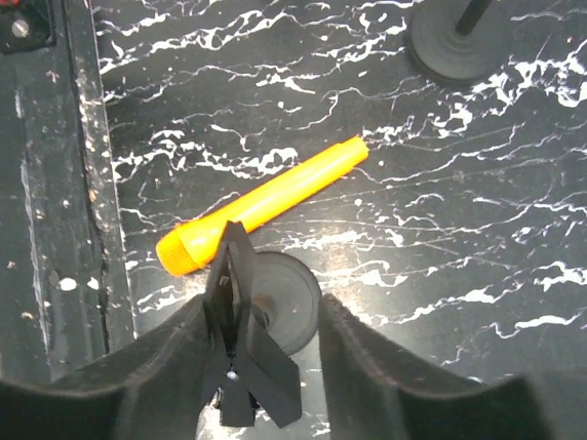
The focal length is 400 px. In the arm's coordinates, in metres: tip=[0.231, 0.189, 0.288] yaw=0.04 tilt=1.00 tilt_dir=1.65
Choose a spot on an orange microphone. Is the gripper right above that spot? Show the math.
Orange microphone: pixel (189, 246)
Where the gripper would land: (282, 303)
Error right in the picture ≈ -0.087 m
Error up in the picture ≈ 0.053 m
Picture right, in the arm's axes = (cos(yaw), sin(yaw)) = (cos(0.04), sin(0.04)) = (0.999, 0.040)
Picture up, in the arm's axes = (-sin(yaw), cos(yaw)) = (-0.040, 0.999)
Move = error right × picture right + error up × picture up = -0.087 × (0.999, 0.040) + 0.053 × (-0.040, 0.999) = (-0.089, 0.049) m
Target = tip + move = (0.231, 0.189) + (-0.089, 0.049) = (0.142, 0.238) m
Distance to move = √((-0.089)² + 0.049²) = 0.102 m
Lined up (within 0.02 m)? 0.102 ≥ 0.02, so no
